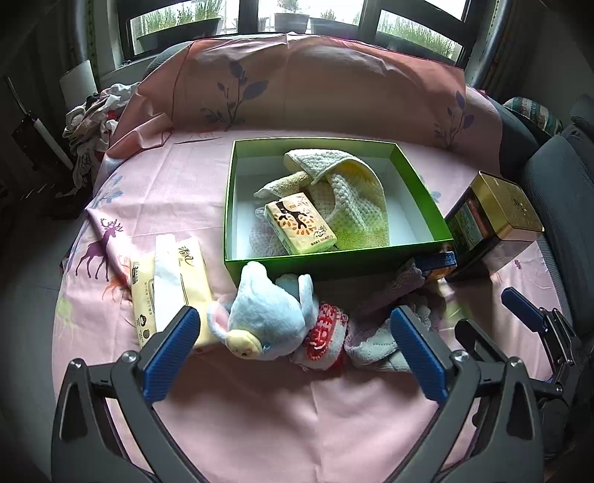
As for the spot at 140,193 and the spot at 231,210, the farther away is the spot at 140,193.
The camera is separated from the spot at 266,126 by 45.7 cm.
From the look of it, the spot at 184,132 is 42.4 cm from the camera.
The distance between the lens and the spot at 374,102 is 45.2 cm.
The distance from the spot at 140,193 to the spot at 374,102 is 53.8 cm.
